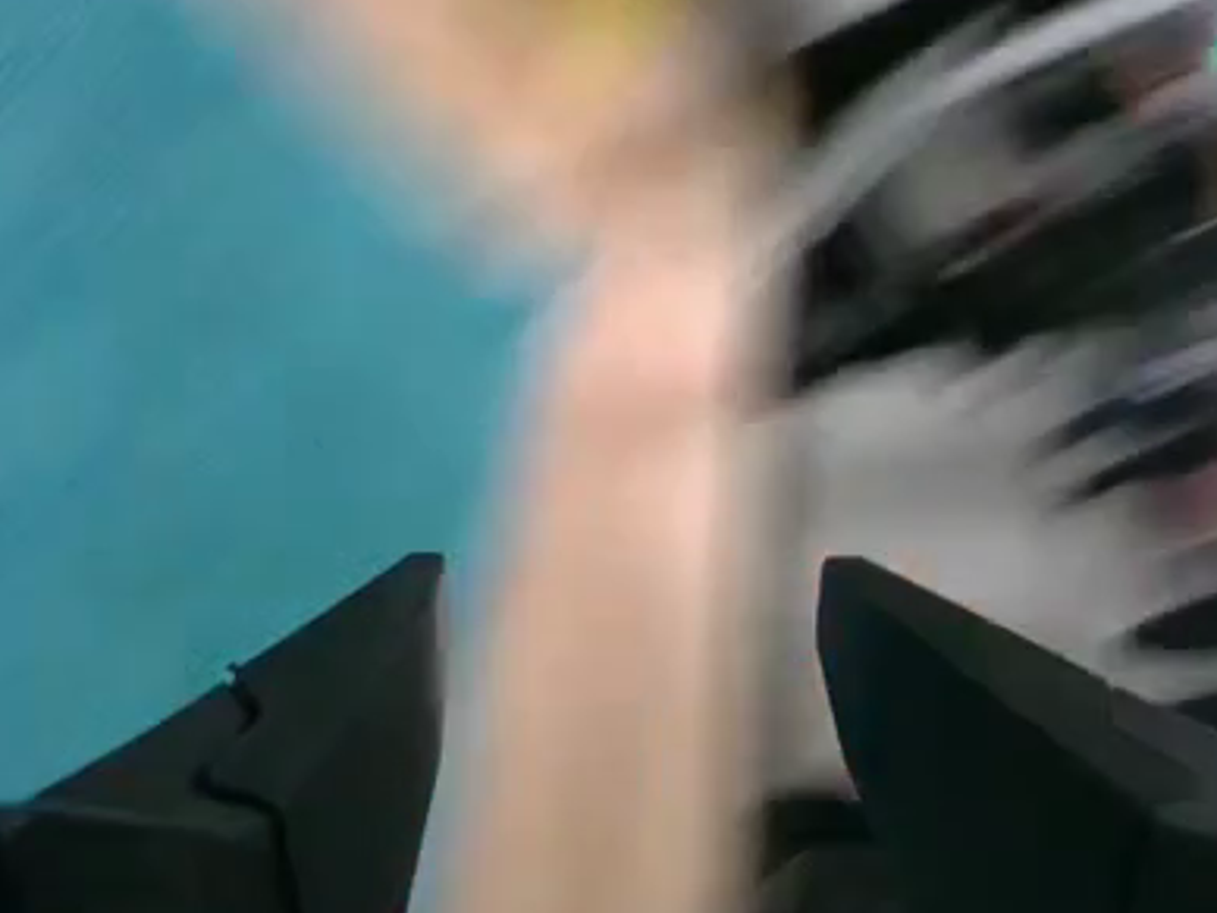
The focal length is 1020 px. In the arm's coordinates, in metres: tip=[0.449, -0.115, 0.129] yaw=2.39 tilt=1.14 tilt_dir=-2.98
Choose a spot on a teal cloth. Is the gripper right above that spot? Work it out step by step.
Teal cloth: pixel (23, 362)
Going straight down, the gripper lands at: (75, 711)
Offset right in the image ≈ -0.024 m
Offset up in the image ≈ 0.056 m
Image right, in the arm's axes = (cos(yaw), sin(yaw)) = (cos(2.39), sin(2.39)) = (-0.731, 0.683)
Image up, in the arm's axes = (-sin(yaw), cos(yaw)) = (-0.683, -0.731)
Move = offset right · image right + offset up · image up = -0.024 · (-0.731, 0.683) + 0.056 · (-0.683, -0.731) = (-0.021, -0.057) m
New position = tip + move = (0.449, -0.115) + (-0.021, -0.057) = (0.428, -0.172) m
Length of the move = √((-0.021)² + (-0.057)²) = 0.061 m
Lined up (within 0.02 m)? 0.061 ≥ 0.02, so no
